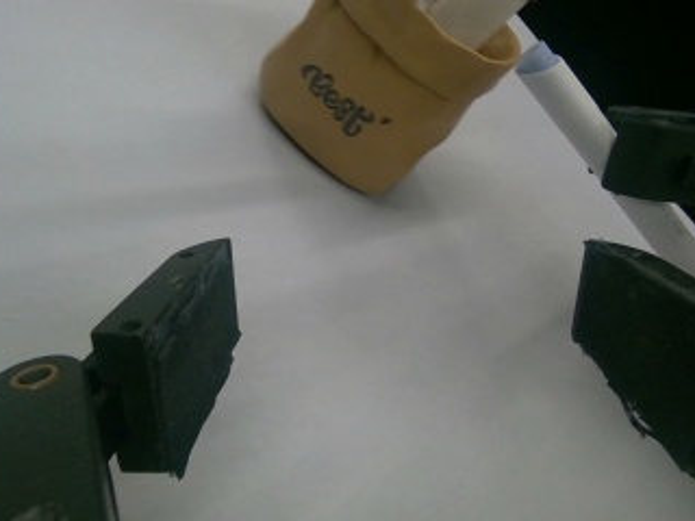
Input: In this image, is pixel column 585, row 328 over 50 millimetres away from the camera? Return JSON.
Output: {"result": true}
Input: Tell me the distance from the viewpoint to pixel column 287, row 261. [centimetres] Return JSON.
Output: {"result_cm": 17.0}
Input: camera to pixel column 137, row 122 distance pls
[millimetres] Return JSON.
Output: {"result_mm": 170}
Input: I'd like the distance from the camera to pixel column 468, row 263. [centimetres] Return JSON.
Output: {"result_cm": 22.4}
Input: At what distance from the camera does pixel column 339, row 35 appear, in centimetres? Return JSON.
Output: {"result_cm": 16.9}
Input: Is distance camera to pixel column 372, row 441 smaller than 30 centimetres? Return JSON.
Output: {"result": true}
